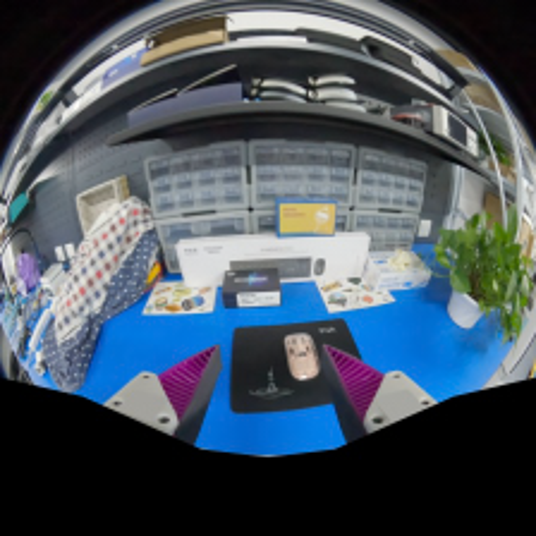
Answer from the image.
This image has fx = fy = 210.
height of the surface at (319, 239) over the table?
0.136 meters
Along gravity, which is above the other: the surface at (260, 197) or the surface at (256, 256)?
the surface at (260, 197)
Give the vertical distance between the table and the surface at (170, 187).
0.293 meters
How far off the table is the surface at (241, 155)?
0.353 meters
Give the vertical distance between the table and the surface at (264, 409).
0.000 meters
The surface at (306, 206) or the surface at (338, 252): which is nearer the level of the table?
the surface at (338, 252)
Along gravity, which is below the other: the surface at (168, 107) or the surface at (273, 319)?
the surface at (273, 319)
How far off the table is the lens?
0.362 meters
